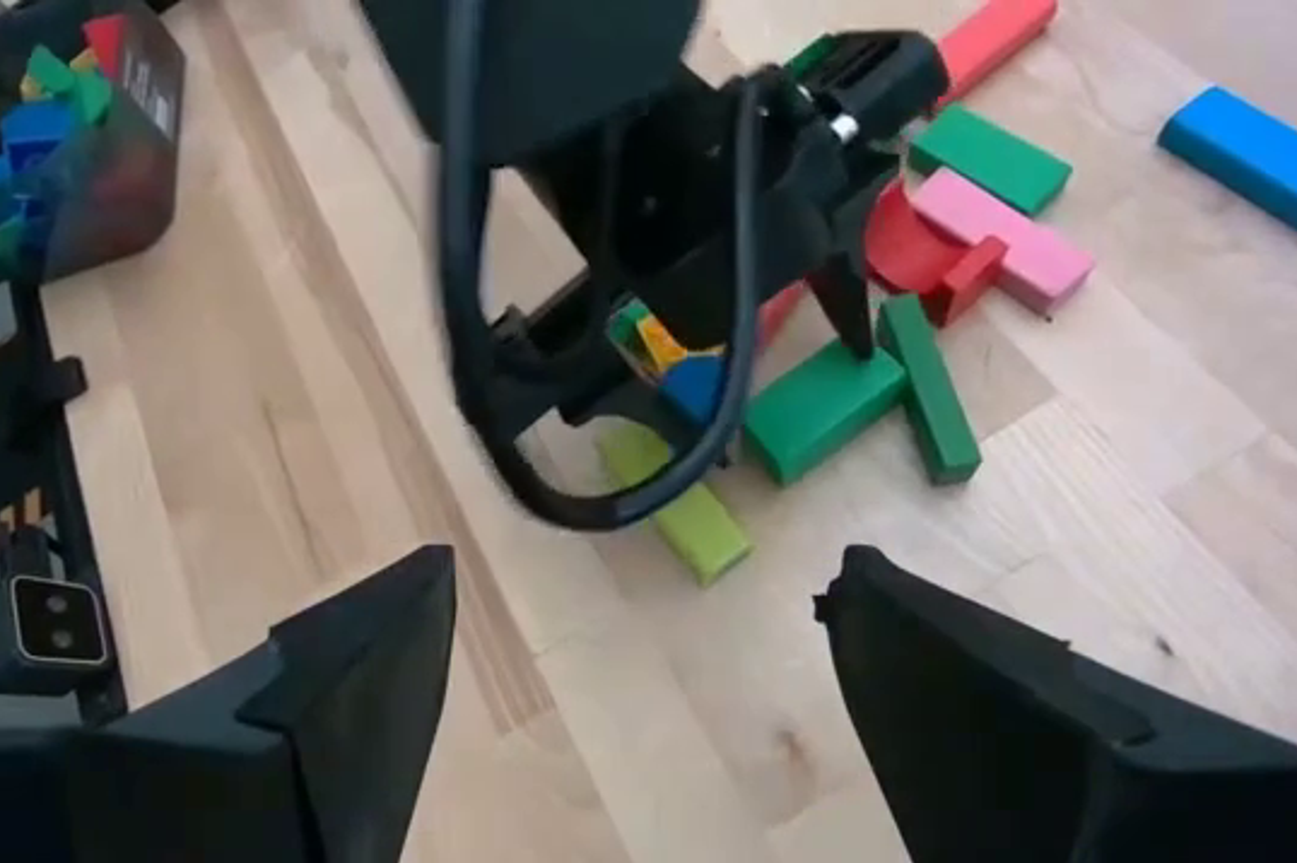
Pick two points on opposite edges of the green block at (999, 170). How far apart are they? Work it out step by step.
Physical size ≈ 6.1 cm
Opposite edges: (926, 132), (1052, 198)
Apparent size = √((1052 - 926)² + (198 - 132)²) = 142 px
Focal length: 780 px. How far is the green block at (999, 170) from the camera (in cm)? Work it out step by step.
Depth = focal length · physical size / apparent size = 780 · 6.1 / 142 = 33.5 cm
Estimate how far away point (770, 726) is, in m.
0.29
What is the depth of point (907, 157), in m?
0.36
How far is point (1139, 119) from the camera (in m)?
0.34
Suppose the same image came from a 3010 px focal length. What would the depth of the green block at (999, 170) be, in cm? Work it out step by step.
Depth = focal length · physical size / apparent size = 3010 · 6.1 / 142 = 129.3 cm
